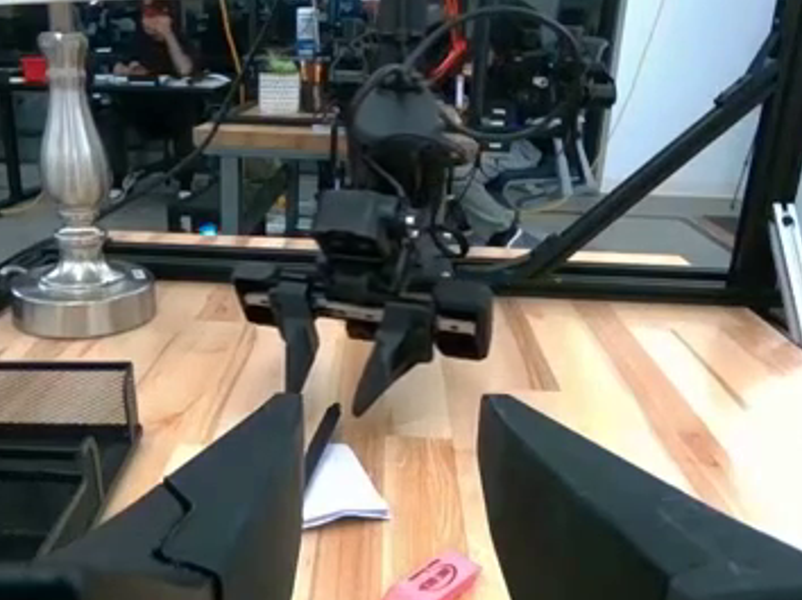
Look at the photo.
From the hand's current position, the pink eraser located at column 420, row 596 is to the right.
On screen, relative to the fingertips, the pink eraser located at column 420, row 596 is lower.
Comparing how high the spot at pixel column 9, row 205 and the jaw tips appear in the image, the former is higher.
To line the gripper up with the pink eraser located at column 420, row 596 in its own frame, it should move 0.030 metres right and 0.186 metres down.
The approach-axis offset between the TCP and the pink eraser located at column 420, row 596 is 0.173 metres.
